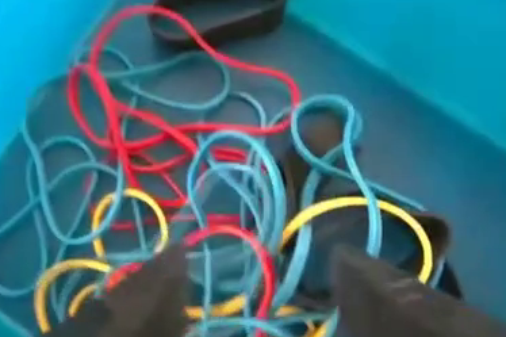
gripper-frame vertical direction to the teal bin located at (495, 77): up
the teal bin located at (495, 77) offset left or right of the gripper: 0.084 metres to the right
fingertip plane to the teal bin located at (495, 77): 0.057 metres
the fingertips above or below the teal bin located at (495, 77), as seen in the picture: below
